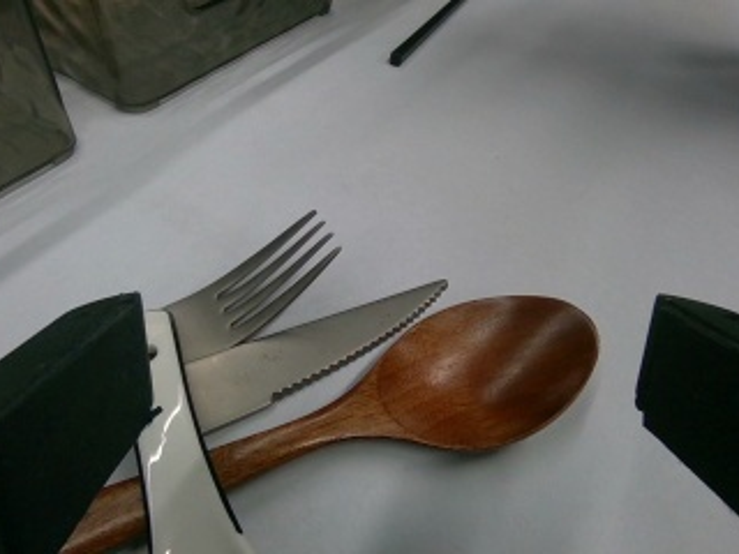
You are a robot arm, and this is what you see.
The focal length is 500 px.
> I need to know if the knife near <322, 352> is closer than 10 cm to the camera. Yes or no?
no
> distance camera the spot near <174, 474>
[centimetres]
~10.5 cm
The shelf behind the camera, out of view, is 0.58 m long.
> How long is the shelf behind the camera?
0.58 m
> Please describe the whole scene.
Some cutlery lies together on a white surface, framed by the dark jaws of a gripper. Dark see-through containers stand at the upper left, and the end of a thin black stick-like object shows near the top.
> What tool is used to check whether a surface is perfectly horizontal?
A spirit level
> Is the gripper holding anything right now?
No, its jaws are open and nothing appears to be gripped between them.
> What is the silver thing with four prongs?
A fork
